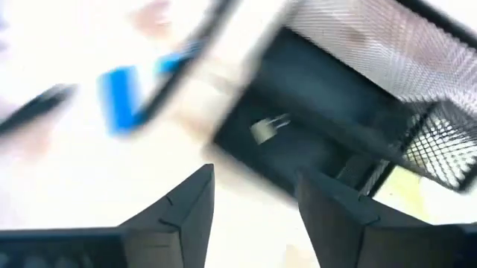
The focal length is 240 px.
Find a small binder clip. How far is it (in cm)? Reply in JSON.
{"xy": [264, 129], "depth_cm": 19.6}
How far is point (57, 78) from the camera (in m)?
0.197
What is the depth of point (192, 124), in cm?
19.8
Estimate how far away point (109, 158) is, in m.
0.202
